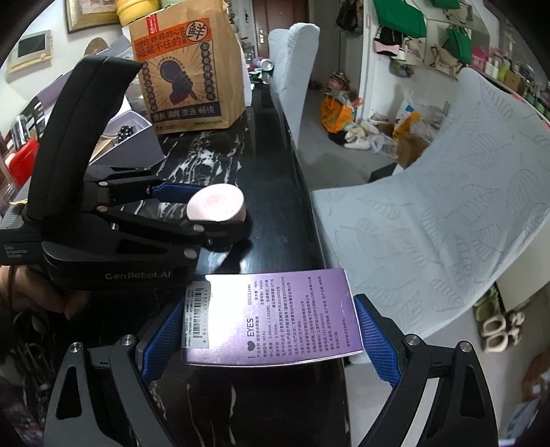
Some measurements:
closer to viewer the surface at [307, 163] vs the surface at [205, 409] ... surface at [205, 409]
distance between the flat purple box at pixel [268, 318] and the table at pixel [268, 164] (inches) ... 7.2
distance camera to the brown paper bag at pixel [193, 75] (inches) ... 9.1
